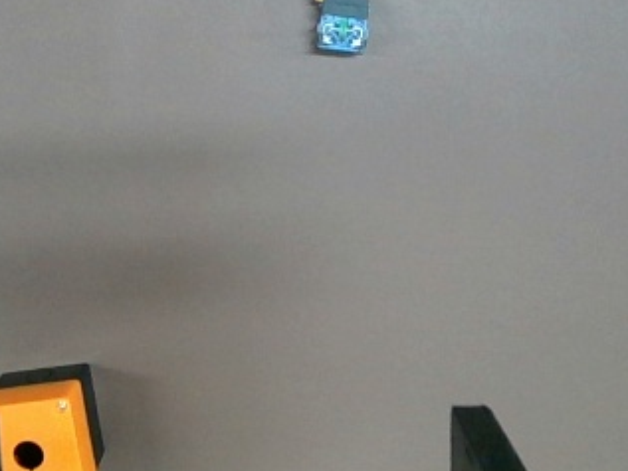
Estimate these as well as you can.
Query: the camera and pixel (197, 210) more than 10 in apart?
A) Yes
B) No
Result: A
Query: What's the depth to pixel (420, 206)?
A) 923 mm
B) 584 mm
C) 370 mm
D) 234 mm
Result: B
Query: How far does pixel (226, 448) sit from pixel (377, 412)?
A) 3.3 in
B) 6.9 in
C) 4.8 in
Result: C
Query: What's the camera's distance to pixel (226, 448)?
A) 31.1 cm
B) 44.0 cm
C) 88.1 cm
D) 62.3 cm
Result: D
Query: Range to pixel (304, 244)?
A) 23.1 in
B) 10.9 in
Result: A
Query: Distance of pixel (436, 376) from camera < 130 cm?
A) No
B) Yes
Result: B
